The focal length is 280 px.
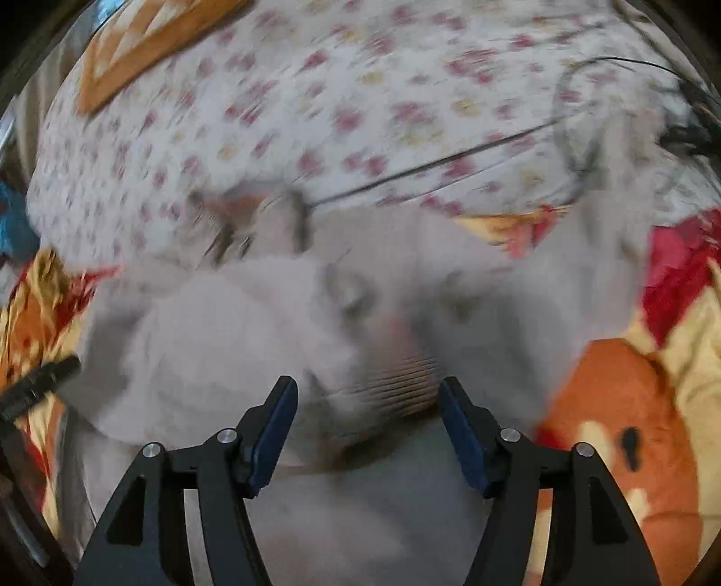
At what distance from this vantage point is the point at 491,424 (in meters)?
0.080

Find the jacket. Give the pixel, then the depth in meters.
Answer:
(225,334), 0.192 meters

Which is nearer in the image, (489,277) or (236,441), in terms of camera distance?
(236,441)

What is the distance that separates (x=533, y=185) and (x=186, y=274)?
38.7 centimetres

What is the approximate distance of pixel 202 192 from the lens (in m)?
0.259

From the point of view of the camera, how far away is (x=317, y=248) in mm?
230

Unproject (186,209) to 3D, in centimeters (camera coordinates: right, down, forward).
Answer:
(-22.4, -12.4, 27.9)

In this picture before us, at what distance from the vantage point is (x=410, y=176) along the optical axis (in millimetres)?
249

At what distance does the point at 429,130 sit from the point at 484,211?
101 mm

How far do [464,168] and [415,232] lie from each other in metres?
0.114

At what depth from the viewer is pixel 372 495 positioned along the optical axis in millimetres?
113

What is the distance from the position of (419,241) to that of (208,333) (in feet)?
0.578

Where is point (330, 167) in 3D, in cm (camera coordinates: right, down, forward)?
(-3.4, -14.0, 25.0)

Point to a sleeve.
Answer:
(600, 226)

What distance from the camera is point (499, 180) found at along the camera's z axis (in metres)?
0.242

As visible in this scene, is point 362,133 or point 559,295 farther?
point 362,133

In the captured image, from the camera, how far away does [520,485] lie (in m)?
0.053

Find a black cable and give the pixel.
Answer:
[428,167]

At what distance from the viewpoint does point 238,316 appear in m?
0.201

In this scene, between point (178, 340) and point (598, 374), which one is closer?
point (598, 374)
